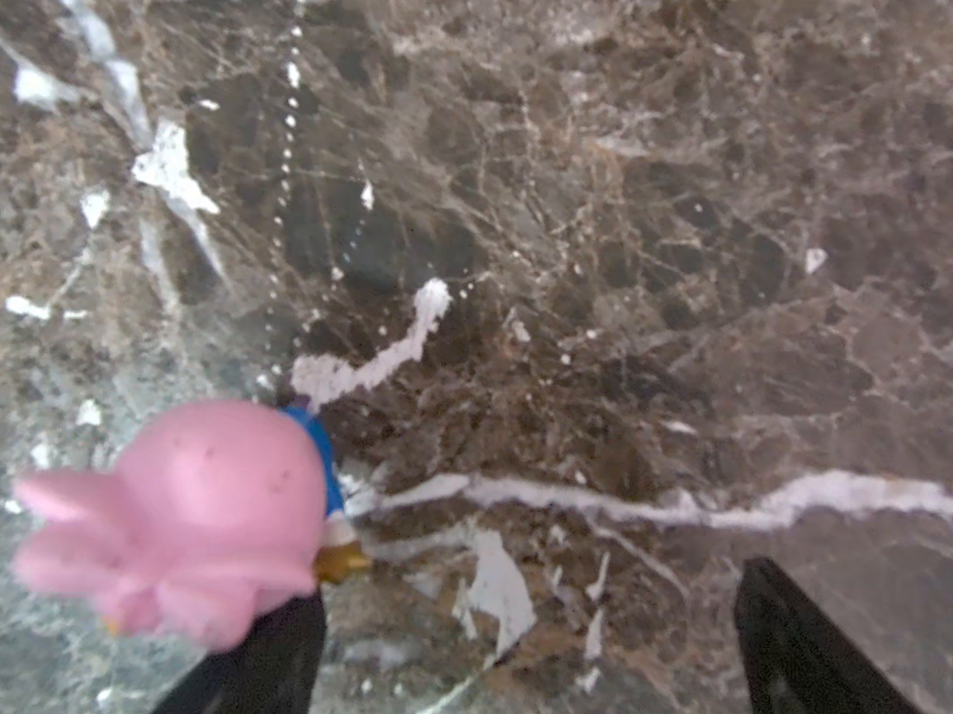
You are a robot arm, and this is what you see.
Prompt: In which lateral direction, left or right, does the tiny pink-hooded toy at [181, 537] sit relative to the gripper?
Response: Left.

